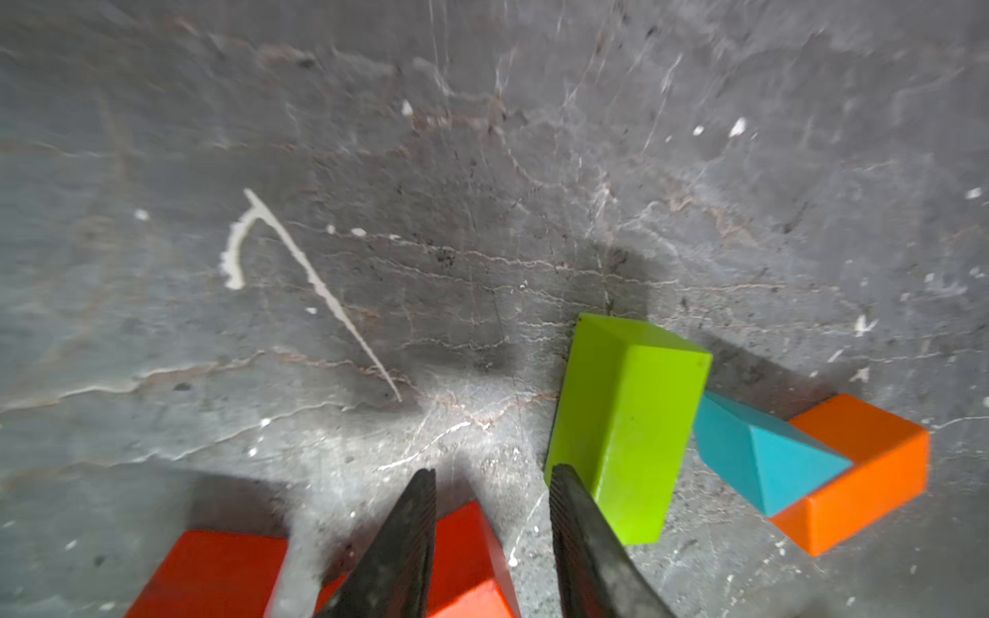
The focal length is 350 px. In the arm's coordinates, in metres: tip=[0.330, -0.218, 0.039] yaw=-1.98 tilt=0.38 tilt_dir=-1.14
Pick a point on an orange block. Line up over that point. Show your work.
Orange block: at (884, 443)
Spot straight below the gripper: (474, 439)
Gap right in the picture ≈ 0.154 m
Gap up in the picture ≈ -0.010 m
Picture right, in the arm's axes = (cos(yaw), sin(yaw)) = (cos(-1.98), sin(-1.98)) = (-0.398, -0.917)
Picture up, in the arm's axes = (-sin(yaw), cos(yaw)) = (0.917, -0.398)
Move = gap right × picture right + gap up × picture up = 0.154 × (-0.398, -0.917) + (-0.010) × (0.917, -0.398) = (-0.070, -0.137) m
Target = tip + move = (0.330, -0.218) + (-0.070, -0.137) = (0.260, -0.355) m
Distance to move = √((-0.070)² + (-0.137)²) = 0.154 m
Lined up already (within 0.02 m)? 0.154 ≥ 0.02, so no
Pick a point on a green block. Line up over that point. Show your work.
Green block: at (636, 372)
Spot straight below the gripper: (474, 439)
Gap right in the picture ≈ 0.039 m
Gap up in the picture ≈ 0.031 m
Picture right, in the arm's axes = (cos(yaw), sin(yaw)) = (cos(-1.98), sin(-1.98)) = (-0.398, -0.917)
Picture up, in the arm's axes = (-sin(yaw), cos(yaw)) = (0.917, -0.398)
Move = gap right × picture right + gap up × picture up = 0.039 × (-0.398, -0.917) + 0.031 × (0.917, -0.398) = (0.013, -0.048) m
Target = tip + move = (0.330, -0.218) + (0.013, -0.048) = (0.343, -0.266) m
Distance to move = √(0.013² + (-0.048)²) = 0.050 m
Lined up already (within 0.02 m)? 0.050 ≥ 0.02, so no
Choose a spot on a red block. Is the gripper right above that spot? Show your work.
Red block: at (214, 578)
Spot straight below the gripper: (474, 439)
Gap right in the picture ≈ -0.076 m
Gap up in the picture ≈ -0.021 m
Picture right, in the arm's axes = (cos(yaw), sin(yaw)) = (cos(-1.98), sin(-1.98)) = (-0.398, -0.917)
Picture up, in the arm's axes = (-sin(yaw), cos(yaw)) = (0.917, -0.398)
Move = gap right × picture right + gap up × picture up = -0.076 × (-0.398, -0.917) + (-0.021) × (0.917, -0.398) = (0.011, 0.078) m
Target = tip + move = (0.330, -0.218) + (0.011, 0.078) = (0.341, -0.140) m
Distance to move = √(0.011² + 0.078²) = 0.079 m
Lined up (within 0.02 m)? 0.079 ≥ 0.02, so no
